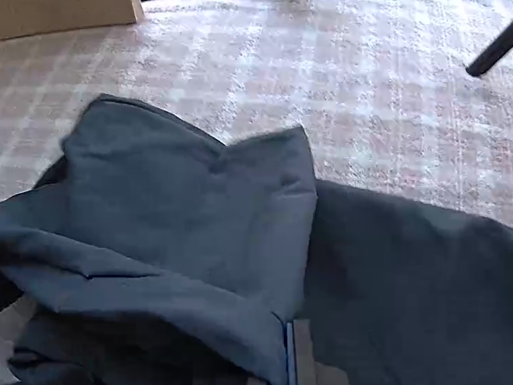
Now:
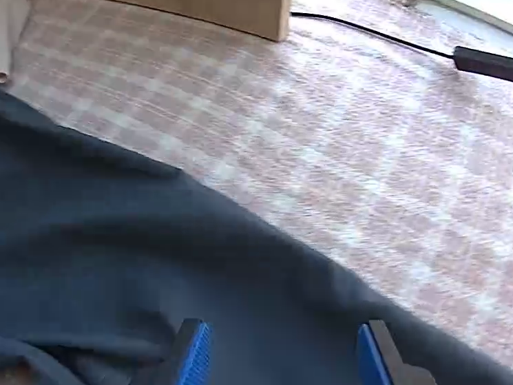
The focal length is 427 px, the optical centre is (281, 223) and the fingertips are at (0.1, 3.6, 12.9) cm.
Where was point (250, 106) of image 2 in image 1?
[120, 75]
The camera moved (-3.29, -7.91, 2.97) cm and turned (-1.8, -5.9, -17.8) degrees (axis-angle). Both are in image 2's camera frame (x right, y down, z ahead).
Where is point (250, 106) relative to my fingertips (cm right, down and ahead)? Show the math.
In image 1: (120, 75)
Lens distortion: too large to triangulate
Estimated depth: about 30.1 cm
Right of the camera: about -2.2 cm
Down from the camera: about -8.5 cm
From the fingertips = (right, down, depth) - fingertips = (-2.2, -8.5, 30.1) - (0.1, 3.6, 12.9) = (-2.3, -12.1, 17.2) cm
Between the fingers? no
